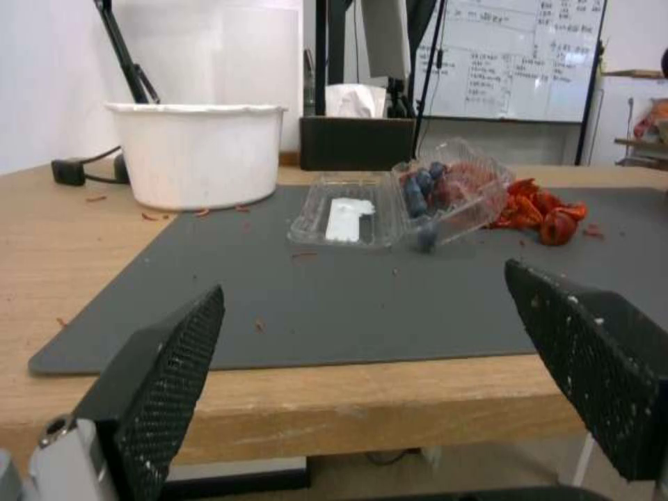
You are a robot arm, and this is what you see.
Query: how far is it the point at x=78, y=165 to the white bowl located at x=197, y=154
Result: Straight line: 266 mm.
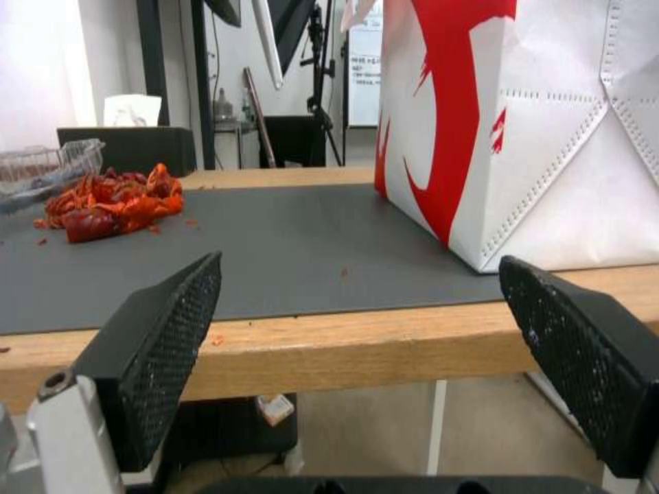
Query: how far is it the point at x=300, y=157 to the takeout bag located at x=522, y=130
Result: Straight line: 2528 mm.
